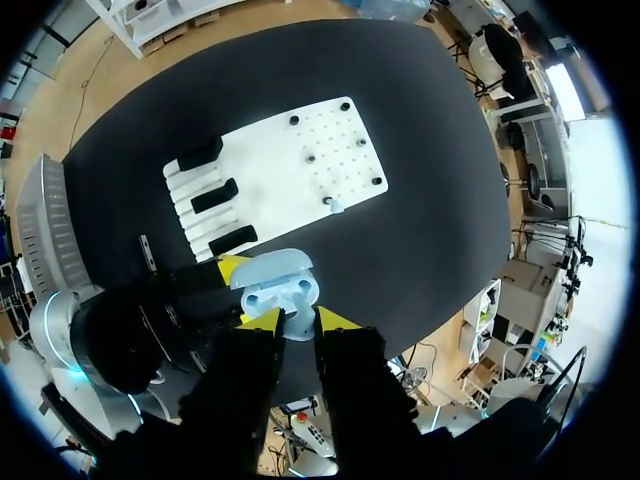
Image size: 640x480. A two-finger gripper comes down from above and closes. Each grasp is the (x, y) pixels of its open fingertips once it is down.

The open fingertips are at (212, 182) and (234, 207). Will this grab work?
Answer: Yes

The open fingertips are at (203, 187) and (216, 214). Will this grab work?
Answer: Yes

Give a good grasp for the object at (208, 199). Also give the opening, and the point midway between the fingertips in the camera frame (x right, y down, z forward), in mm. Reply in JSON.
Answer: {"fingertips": [[212, 182], [223, 212]], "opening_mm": 43, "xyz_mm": [-115, -47, 253]}

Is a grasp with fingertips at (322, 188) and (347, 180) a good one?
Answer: No

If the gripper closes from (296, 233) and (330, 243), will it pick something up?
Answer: No

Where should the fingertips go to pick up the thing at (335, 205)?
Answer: [[317, 209], [342, 199]]

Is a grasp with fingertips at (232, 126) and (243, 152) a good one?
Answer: No

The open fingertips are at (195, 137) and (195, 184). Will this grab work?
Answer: Yes

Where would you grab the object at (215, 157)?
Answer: [[200, 140], [207, 172]]

